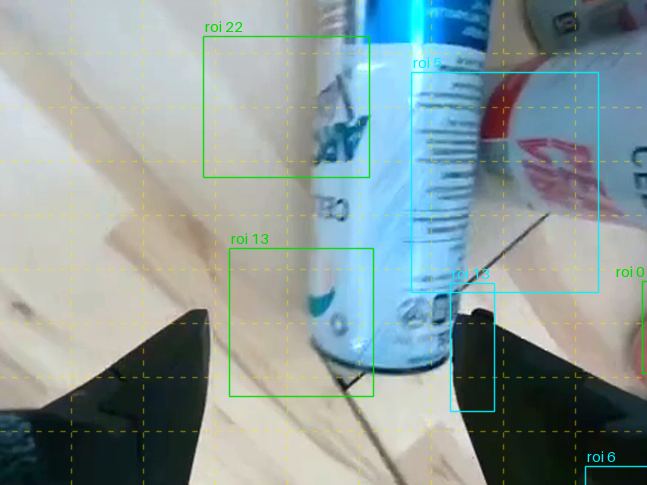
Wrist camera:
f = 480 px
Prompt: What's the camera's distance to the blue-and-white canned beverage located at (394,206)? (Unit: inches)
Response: Approximately 6.0 inches

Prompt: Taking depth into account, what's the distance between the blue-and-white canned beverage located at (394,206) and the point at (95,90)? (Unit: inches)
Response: Approximately 5.7 inches

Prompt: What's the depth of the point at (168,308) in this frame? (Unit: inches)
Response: Approximately 9.3 inches

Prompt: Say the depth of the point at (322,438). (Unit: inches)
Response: Approximately 10.8 inches

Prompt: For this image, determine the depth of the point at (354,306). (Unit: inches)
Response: Approximately 6.4 inches

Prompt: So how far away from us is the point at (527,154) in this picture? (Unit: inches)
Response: Approximately 6.2 inches

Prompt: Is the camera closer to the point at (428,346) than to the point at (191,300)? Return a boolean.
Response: True

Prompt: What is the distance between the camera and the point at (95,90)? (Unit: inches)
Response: Approximately 8.2 inches

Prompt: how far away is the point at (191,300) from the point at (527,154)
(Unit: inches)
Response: Approximately 6.5 inches

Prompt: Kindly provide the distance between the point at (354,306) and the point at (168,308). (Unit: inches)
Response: Approximately 4.5 inches

